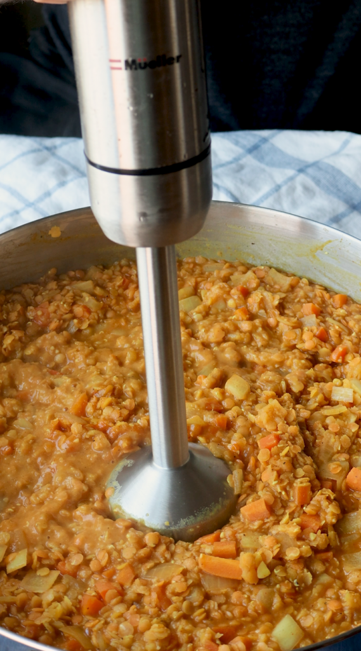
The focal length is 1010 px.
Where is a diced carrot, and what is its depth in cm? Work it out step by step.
Position in the image: (220, 566)
Opposite edges: (198, 561), (242, 573)
Size in pixels = √((242 − 198)² + (573 − 561)²) = 46 px
Real size ≈ 2.6 cm
Distance from the camera = focal length × real size / size in pixels = 1010 × 2.6 / 46 = 57.1 cm
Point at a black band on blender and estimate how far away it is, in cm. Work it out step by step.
Position in the image: (155, 170)
Opposite edges: (92, 166), (209, 153)
Size in pixels = √((209 − 92)² + (166 − 153)²) = 118 px
Real size ≈ 5.3 cm
Distance from the camera = focal length × real size / size in pixels = 1010 × 5.3 / 118 = 45.4 cm
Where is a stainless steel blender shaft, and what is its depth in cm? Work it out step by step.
Position in the image: (164, 355)
Opposite edges: (156, 248), (171, 466)
Size in pixels = √((171 − 156)² + (466 − 248)²) = 219 px
Real size ≈ 11.7 cm
Distance from the camera = focal length × real size / size in pixels = 1010 × 11.7 / 219 = 54.0 cm
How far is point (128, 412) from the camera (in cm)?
68.1
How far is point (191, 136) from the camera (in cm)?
45.3
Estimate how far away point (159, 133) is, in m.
0.442
